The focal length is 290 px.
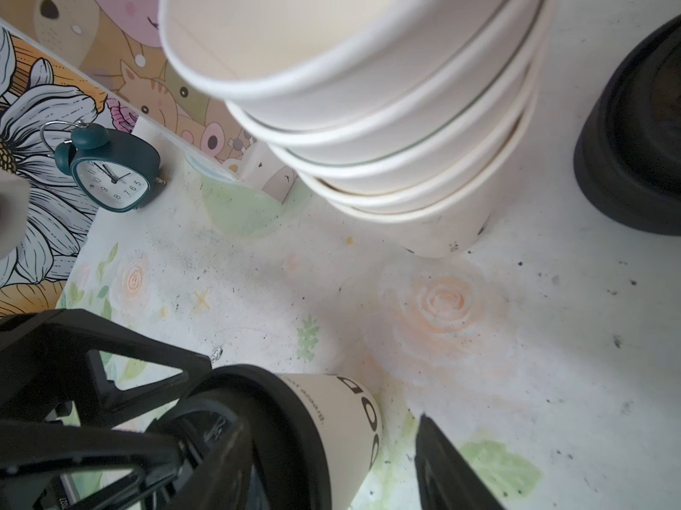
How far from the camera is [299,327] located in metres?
0.237

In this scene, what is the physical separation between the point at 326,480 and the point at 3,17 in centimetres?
21.6

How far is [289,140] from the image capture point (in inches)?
3.02

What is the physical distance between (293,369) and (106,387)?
121 mm

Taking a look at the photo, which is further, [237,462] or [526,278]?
[526,278]

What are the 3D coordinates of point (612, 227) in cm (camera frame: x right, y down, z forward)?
(15.1, -1.4, 16.3)

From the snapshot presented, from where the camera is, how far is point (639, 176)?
0.435 feet

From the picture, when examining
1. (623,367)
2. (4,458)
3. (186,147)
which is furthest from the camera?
(186,147)

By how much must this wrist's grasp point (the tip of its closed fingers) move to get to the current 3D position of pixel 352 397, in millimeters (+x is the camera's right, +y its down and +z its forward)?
(9, 25, 75)

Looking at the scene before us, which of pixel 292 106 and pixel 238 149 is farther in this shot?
pixel 238 149

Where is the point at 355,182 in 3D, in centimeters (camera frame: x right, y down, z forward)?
(0.5, -2.2, 9.3)

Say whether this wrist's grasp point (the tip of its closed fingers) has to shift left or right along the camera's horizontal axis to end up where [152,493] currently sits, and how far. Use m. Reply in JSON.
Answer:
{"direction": "left", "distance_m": 0.079}

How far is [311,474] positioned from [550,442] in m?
0.135

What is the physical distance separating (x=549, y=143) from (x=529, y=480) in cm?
18.5

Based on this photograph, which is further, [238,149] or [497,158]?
[238,149]

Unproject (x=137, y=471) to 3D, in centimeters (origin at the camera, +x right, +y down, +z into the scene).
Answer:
(-8.2, 8.1, 11.0)

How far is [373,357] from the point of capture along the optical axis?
20.4 cm

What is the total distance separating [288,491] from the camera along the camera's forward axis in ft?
0.322

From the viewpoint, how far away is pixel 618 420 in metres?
0.144

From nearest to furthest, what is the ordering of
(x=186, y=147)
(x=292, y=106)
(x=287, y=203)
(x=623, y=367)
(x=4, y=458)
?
(x=292, y=106)
(x=4, y=458)
(x=623, y=367)
(x=186, y=147)
(x=287, y=203)

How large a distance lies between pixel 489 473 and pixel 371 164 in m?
0.177

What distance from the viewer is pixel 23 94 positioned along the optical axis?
39.4 centimetres

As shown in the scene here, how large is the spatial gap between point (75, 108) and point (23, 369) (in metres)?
0.470

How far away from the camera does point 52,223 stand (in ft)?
1.493

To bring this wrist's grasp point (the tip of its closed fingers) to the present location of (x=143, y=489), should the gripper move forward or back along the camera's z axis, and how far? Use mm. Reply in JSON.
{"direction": "forward", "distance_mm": 19}

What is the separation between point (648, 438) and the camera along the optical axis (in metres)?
0.138

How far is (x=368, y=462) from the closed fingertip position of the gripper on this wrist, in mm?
90
